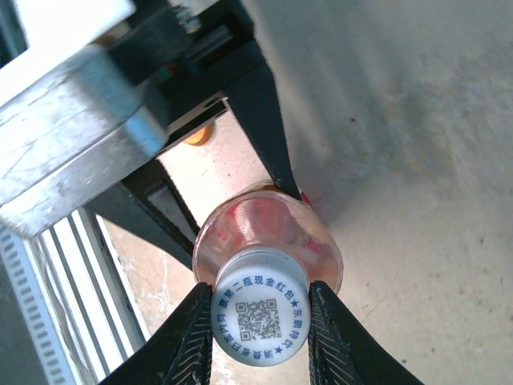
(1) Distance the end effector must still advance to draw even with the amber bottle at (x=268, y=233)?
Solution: approx. 35 mm
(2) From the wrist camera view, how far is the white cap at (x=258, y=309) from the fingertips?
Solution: approx. 8 mm
